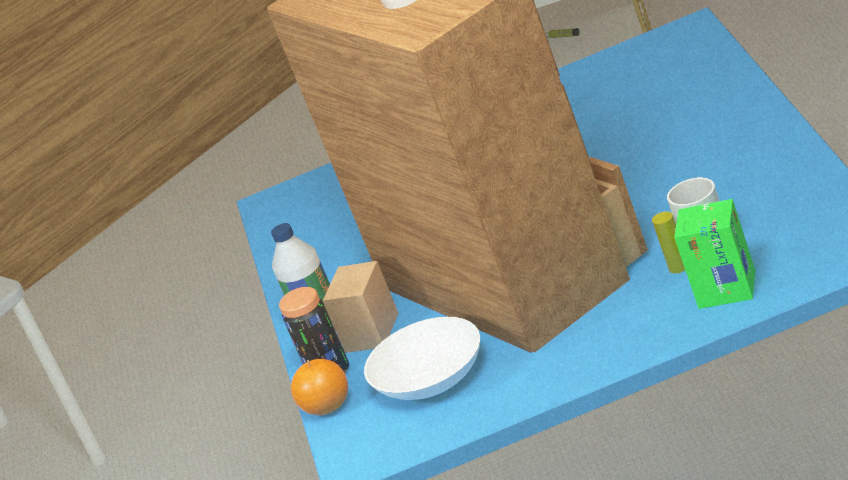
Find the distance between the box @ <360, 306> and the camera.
Approx. 3.21m.
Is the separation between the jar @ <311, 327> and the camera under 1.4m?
No.
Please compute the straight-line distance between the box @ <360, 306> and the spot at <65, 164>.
Approx. 2.62m.
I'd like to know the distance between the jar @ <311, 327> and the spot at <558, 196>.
Approx. 0.39m.
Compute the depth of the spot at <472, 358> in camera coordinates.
Approx. 3.07m.
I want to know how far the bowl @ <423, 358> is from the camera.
Approx. 3.18m.
